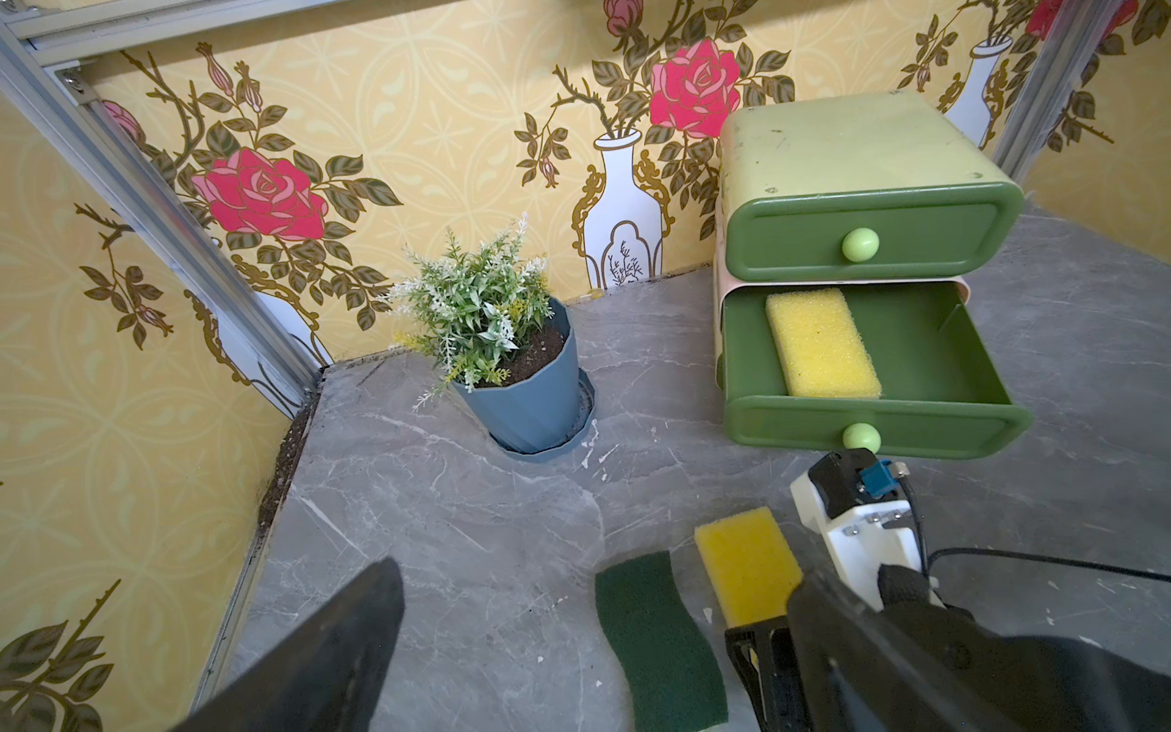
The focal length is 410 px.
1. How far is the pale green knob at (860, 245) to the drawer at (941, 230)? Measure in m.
Around 0.053 metres.
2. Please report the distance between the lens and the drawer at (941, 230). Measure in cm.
Estimated at 28.2 centimetres.
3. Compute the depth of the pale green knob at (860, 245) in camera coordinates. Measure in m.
The camera is 0.289 metres from the pale green knob at (860, 245).
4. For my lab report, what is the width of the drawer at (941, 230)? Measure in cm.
Best guess: 6.4 centimetres.
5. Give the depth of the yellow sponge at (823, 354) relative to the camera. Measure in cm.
31.0 centimetres.
